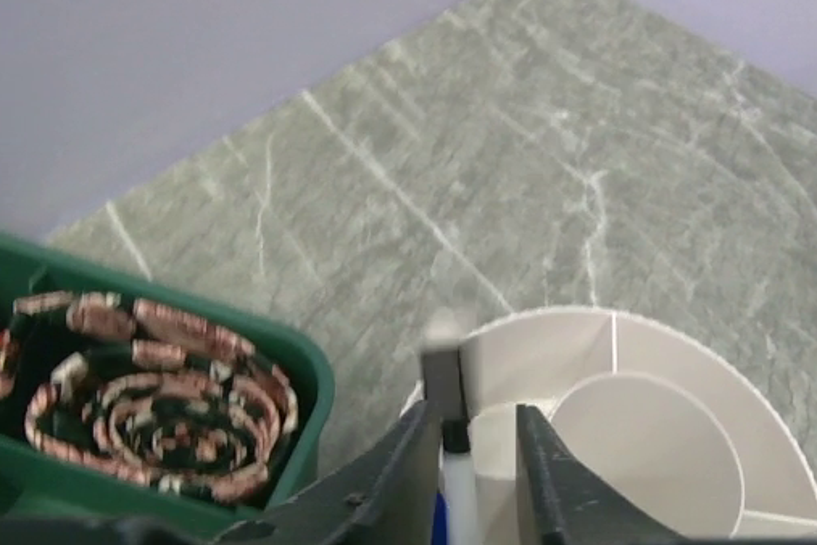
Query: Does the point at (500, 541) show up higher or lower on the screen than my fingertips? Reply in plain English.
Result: In the frame, the point at (500, 541) appears lower than the fingertips.
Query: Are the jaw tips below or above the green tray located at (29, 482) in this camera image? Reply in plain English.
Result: In the camera image, the jaw tips are above the green tray located at (29, 482).
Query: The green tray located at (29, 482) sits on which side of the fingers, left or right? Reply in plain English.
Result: left
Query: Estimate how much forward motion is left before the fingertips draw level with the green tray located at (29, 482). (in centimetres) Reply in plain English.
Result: Something like 2.7 cm.
